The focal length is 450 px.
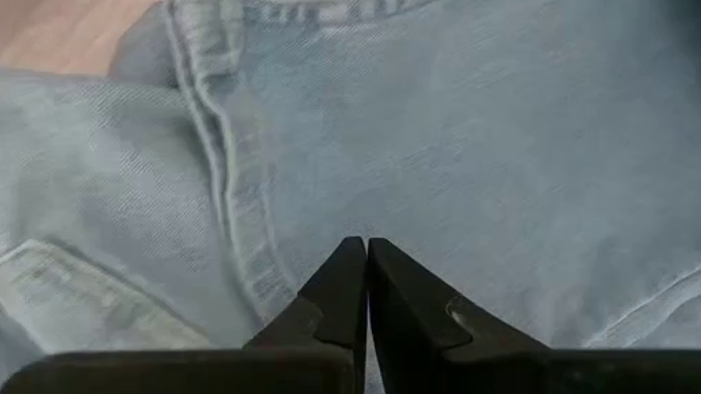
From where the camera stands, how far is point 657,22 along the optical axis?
254 millimetres

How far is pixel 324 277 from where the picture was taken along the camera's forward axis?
8.3 centimetres

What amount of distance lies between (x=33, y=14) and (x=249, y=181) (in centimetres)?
12.7

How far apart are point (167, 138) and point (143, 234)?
4.2cm

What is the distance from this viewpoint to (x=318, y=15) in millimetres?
209

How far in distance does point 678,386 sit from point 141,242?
188 millimetres

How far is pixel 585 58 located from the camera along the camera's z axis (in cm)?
24.5

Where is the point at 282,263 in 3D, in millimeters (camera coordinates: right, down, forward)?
(-31, 30, 205)

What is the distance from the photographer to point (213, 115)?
193 mm

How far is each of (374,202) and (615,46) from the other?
6.35 inches

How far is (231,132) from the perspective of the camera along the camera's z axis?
196 millimetres

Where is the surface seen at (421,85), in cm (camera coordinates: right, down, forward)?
(3.5, -5.6, 22.4)

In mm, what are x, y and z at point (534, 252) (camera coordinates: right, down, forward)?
(94, 28, 236)

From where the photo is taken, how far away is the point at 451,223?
8.91 inches

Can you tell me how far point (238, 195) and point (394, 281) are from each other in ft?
0.430

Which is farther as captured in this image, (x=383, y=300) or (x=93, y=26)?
(x=93, y=26)

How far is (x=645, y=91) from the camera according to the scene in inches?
9.94

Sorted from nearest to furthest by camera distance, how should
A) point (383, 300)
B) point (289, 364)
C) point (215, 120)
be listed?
point (289, 364) → point (383, 300) → point (215, 120)

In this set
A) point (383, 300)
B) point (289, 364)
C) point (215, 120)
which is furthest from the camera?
point (215, 120)

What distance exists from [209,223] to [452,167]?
0.395 feet

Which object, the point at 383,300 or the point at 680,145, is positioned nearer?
the point at 383,300

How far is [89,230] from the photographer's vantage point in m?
0.179

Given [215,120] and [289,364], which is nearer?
[289,364]
